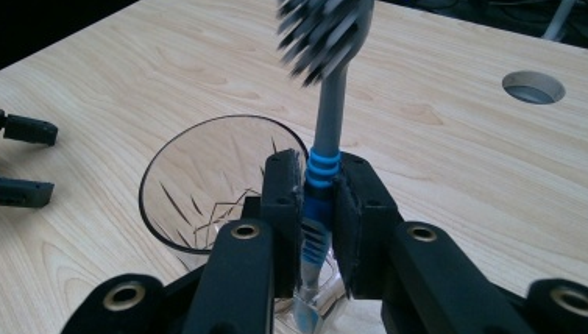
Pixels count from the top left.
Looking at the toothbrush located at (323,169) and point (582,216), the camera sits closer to the toothbrush located at (323,169).
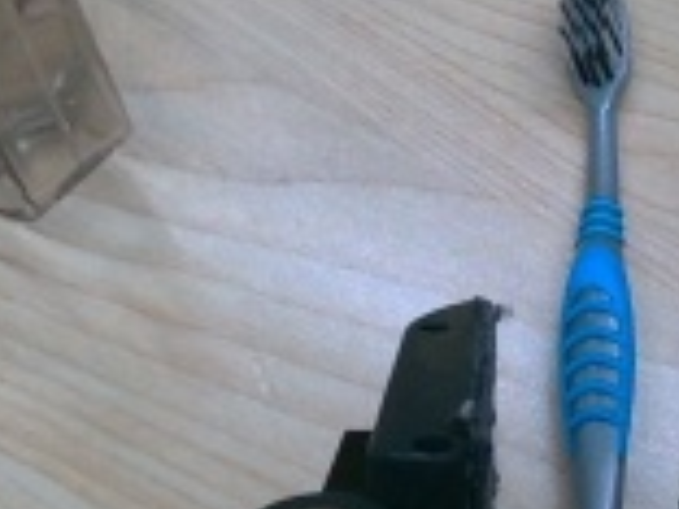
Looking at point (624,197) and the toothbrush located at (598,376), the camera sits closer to the toothbrush located at (598,376).
